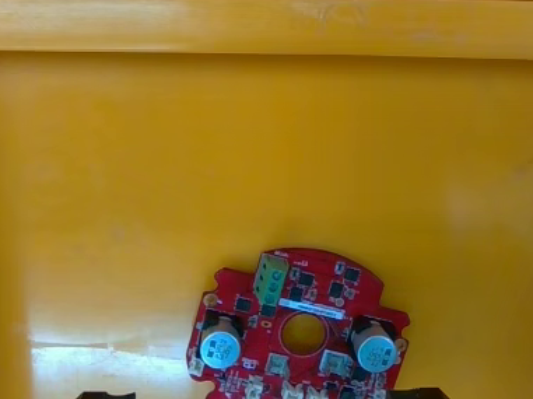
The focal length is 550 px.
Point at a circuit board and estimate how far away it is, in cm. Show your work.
Position in the image: (295, 349)
Edge pixels: (197, 315), (395, 381)
Span in pixels = sqrt((395 - 197)**2 + (381 - 315)**2) = 209 px
Actual span ~ 9.1 cm
Depth = focal length * actual span / span in pixels = 550 * 9.1 / 209 = 23.9 cm
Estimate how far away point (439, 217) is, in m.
0.227
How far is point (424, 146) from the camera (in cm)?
21.8
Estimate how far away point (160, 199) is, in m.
0.222
